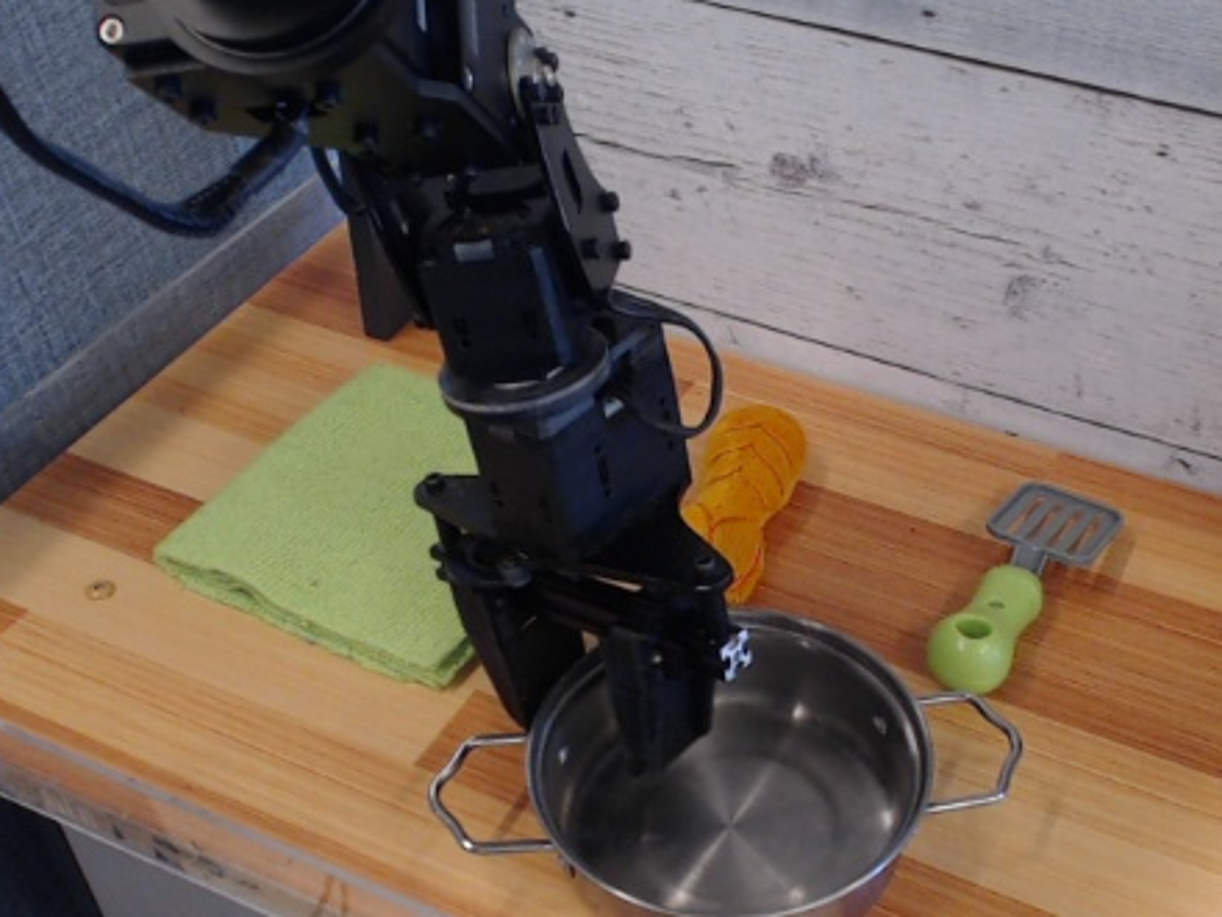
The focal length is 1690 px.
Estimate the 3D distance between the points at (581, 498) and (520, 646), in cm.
6.3
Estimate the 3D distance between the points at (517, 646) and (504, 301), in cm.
10.7
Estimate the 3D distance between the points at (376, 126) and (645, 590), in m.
0.131
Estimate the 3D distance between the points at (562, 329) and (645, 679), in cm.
8.6
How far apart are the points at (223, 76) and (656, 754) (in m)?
0.200
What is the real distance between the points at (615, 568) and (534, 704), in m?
0.074
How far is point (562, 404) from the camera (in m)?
0.381
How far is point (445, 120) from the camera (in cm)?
32.0
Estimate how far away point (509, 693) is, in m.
0.455
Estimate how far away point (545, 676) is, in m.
0.460
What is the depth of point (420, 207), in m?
0.389
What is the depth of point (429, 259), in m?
0.369
